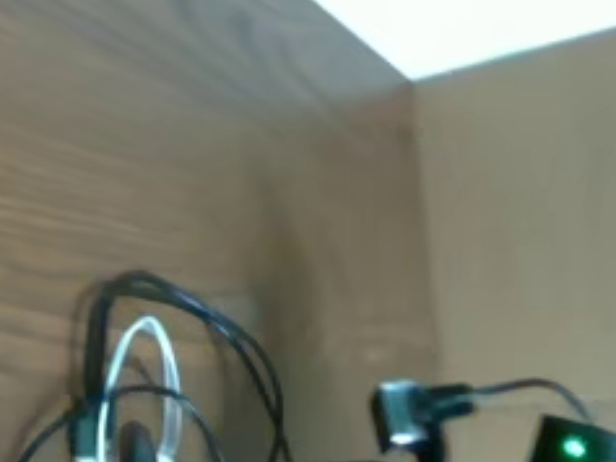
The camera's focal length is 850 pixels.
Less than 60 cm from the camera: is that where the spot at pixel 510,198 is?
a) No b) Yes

a

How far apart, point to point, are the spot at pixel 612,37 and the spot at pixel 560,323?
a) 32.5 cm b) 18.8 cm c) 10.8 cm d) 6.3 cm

a

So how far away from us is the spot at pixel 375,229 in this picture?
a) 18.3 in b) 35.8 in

b

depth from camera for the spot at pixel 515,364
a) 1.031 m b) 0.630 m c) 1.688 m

a

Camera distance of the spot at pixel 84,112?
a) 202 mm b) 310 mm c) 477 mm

c

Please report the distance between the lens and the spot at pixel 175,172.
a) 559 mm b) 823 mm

a

